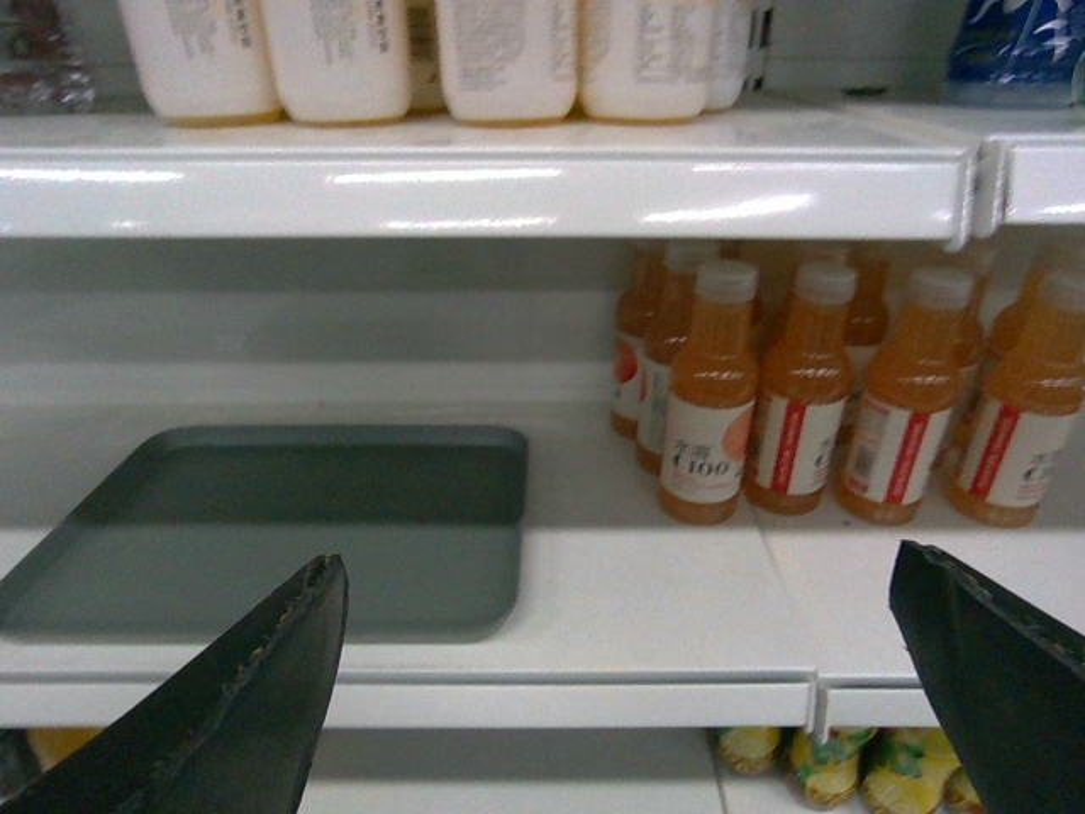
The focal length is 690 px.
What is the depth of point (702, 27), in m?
0.302
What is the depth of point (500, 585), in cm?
46.1
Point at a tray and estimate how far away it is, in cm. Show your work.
Pixel: (322, 535)
Opposite edges: (50, 533), (519, 533)
Apparent size = 519 - 50 = 469 px
Physical size ≈ 35.0 cm
Distance = focal length · physical size / apparent size = 690 · 35.0 / 469 = 51.5 cm
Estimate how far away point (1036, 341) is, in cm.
47.7
